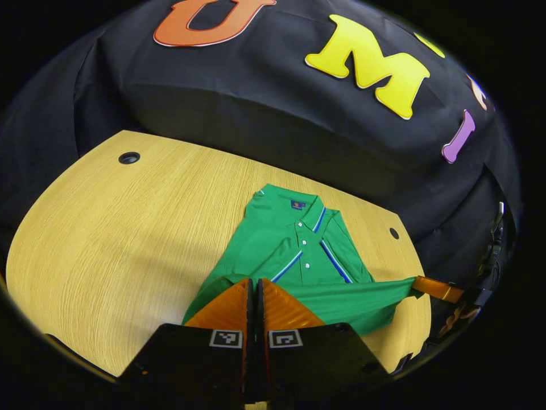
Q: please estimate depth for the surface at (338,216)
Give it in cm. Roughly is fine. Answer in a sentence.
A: The scene depth at the surface at (338,216) is 42 cm.
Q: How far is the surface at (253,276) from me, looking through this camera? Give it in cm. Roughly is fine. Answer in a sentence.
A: The camera is separated from the surface at (253,276) by 23 cm.
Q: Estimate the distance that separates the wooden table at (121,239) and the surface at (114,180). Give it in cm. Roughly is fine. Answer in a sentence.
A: A string stretched from the wooden table at (121,239) to the surface at (114,180) would measure 15 cm.
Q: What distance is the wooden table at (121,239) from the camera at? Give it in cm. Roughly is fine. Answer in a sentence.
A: The camera sees the wooden table at (121,239) at a depth of 19 cm.
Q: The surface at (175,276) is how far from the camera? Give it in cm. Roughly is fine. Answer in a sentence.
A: The distance between the lens and the surface at (175,276) is 19 cm.
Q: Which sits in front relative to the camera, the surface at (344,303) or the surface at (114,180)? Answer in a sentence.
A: From the camera's viewpoint, the closer of the surface at (344,303) and the surface at (114,180) is the surface at (344,303).
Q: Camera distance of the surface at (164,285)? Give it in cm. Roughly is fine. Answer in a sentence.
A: The distance from the camera to the surface at (164,285) is 17 cm.
